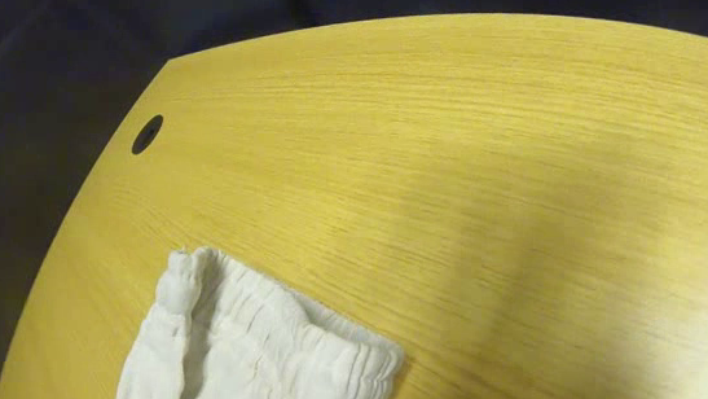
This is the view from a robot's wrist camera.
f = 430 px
the point at <105, 118> distance from the point at <465, 71> (m): 0.480
the point at <659, 231> camera depth (m): 0.111
lens-to-point at <132, 163> distance (m): 0.388
the point at <465, 71> z distance from camera (m): 0.196
depth to the point at <392, 74> (m): 0.225
nearest pick (the point at <514, 246>, the point at <105, 118>): point at <514, 246>
camera depth of the point at <357, 223> (m): 0.182
the point at <357, 223> → the point at <514, 246> length (m): 0.071
